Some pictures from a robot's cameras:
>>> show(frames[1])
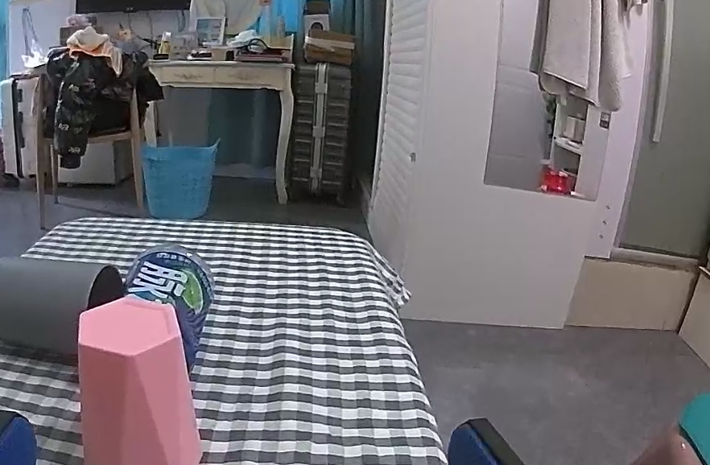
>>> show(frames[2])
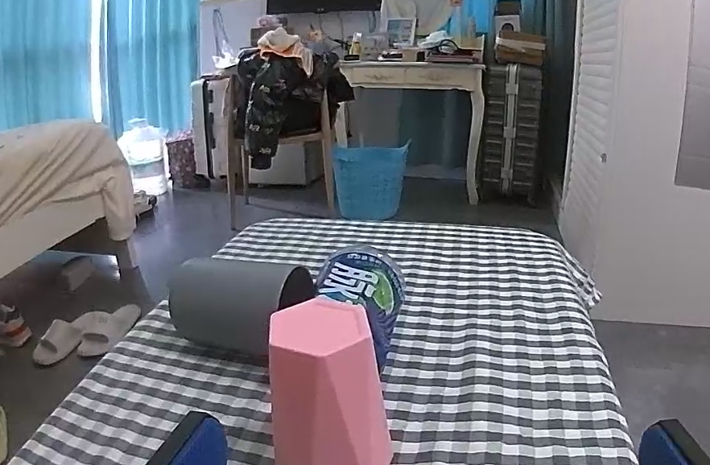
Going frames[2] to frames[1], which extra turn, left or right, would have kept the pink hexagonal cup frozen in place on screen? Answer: Left.
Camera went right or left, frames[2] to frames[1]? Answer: Right.
